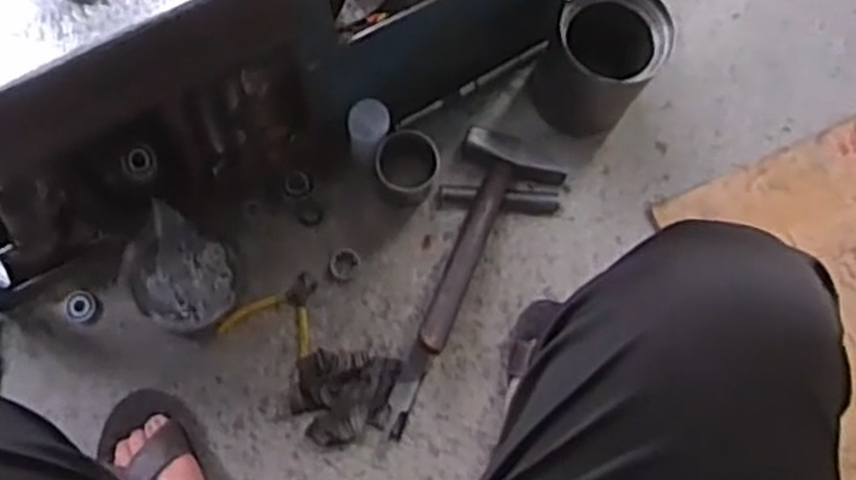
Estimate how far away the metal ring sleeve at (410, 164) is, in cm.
97.5
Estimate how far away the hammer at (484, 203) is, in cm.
94.7
